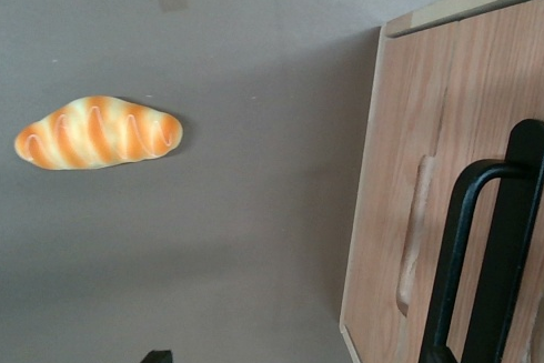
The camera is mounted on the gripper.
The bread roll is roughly 61 mm across.
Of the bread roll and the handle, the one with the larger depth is the bread roll.
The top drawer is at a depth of 199 mm.
